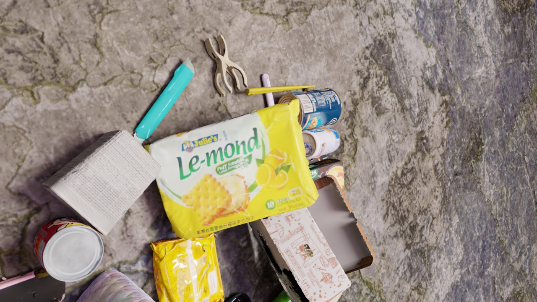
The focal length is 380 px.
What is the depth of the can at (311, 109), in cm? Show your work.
Edge pixels: (278, 103), (338, 94)
Physical span ≈ 11.8 cm
Span in pixels = √((338 − 278)² + (103 − 94)²) = 61 px
Depth = focal length × physical span / span in pixels = 380 × 11.8 / 61 = 73.5 cm
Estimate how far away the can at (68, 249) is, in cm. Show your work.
Edge pixels: (34, 249), (103, 249)
Physical span ≈ 8.7 cm
Span in pixels = 103 − 34 = 69 px
Depth = focal length × physical span / span in pixels = 380 × 8.7 / 69 = 47.9 cm
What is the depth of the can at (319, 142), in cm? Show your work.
Edge pixels: (303, 141), (340, 141)
Physical span ≈ 7.1 cm
Span in pixels = 340 − 303 = 37 px
Depth = focal length × physical span / span in pixels = 380 × 7.1 / 37 = 72.9 cm
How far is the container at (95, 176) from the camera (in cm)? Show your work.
Edge pixels: (134, 138), (72, 211)
Physical span ≈ 12.7 cm
Span in pixels = √((134 − 72)² + (211 − 138)²) = 96 px
Depth = focal length × physical span / span in pixels = 380 × 12.7 / 96 = 50.3 cm
